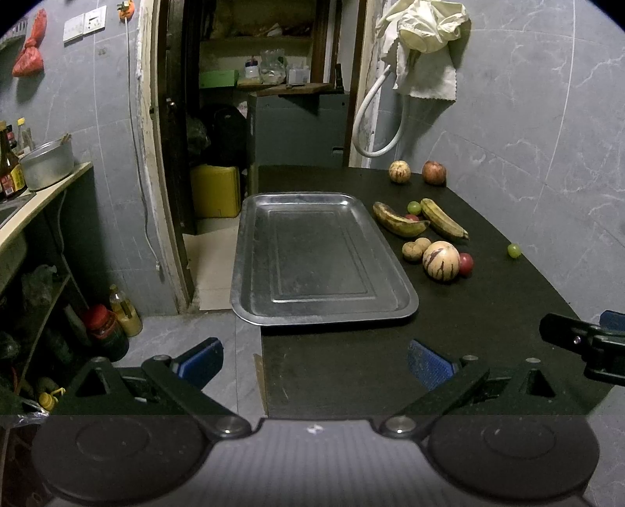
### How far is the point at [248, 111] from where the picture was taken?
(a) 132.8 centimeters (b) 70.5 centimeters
(a) 132.8 centimeters

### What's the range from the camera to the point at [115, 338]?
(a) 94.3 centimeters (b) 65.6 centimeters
(a) 94.3 centimeters

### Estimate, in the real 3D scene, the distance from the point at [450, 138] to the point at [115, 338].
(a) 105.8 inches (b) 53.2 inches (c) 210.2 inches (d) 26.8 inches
(b) 53.2 inches

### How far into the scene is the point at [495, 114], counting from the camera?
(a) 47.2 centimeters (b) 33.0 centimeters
(a) 47.2 centimeters

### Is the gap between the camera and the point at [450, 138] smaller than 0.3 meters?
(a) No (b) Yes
(a) No

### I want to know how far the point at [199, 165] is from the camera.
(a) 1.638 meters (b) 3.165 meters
(a) 1.638 meters

